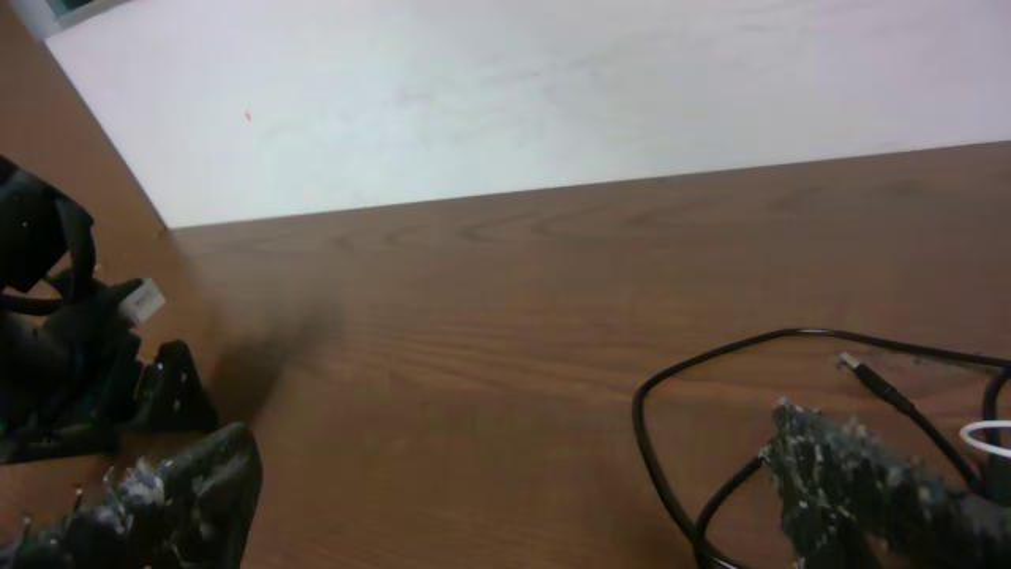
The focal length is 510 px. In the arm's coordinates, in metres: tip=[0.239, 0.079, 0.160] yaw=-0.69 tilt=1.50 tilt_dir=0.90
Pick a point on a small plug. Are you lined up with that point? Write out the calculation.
Small plug: at (855, 367)
Where the gripper would land if lowered straight down: below the picture
Error right in the picture ≈ 0.169 m
Error up in the picture ≈ 0.171 m
Picture right, in the arm's axes = (cos(yaw), sin(yaw)) = (cos(-0.69), sin(-0.69)) = (0.771, -0.637)
Picture up, in the arm's axes = (-sin(yaw), cos(yaw)) = (0.637, 0.771)
Move = error right × picture right + error up × picture up = 0.169 × (0.771, -0.637) + 0.171 × (0.637, 0.771) = (0.239, 0.024) m
Goal = tip + move = (0.239, 0.079) + (0.239, 0.024) = (0.478, 0.103) m
Length of the move = √(0.239² + 0.024²) = 0.240 m
Lined up (within 0.02 m)? 0.240 ≥ 0.02, so no
